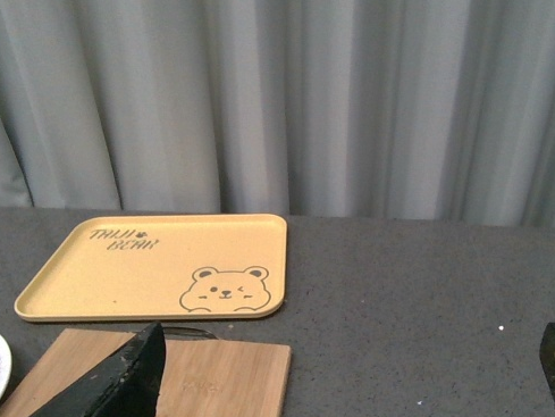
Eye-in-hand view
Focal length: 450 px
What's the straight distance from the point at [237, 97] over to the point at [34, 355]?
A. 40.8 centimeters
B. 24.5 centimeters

A.

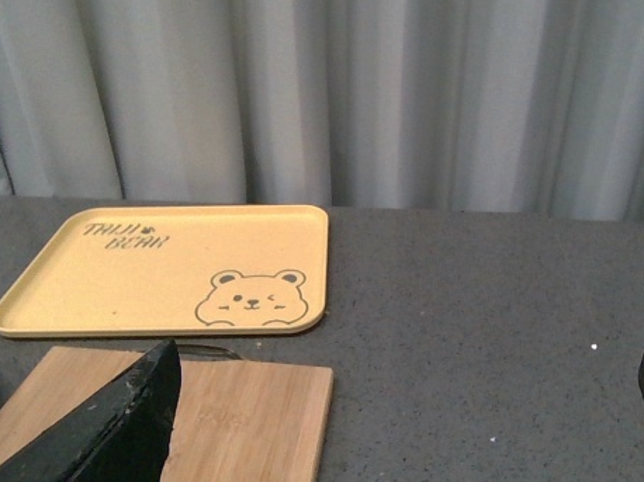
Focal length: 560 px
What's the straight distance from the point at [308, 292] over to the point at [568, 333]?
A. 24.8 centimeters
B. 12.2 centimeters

A.

